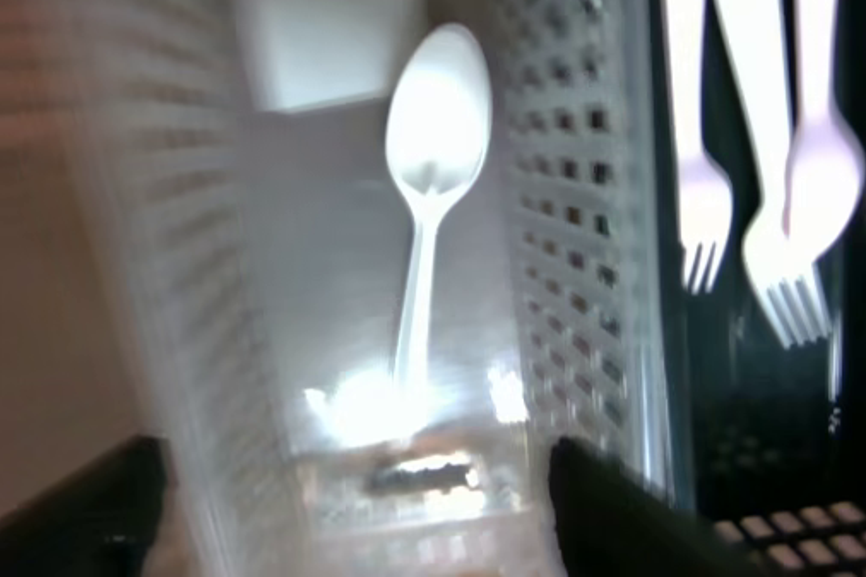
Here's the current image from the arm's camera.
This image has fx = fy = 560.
[INFO] the white plastic spoon at [438, 120] side relative to gripper (left/right): right
[INFO] left or right the white fork at [784, 279]: right
[INFO] fingertip plane to the white plastic spoon at [438, 120] (inches): 5
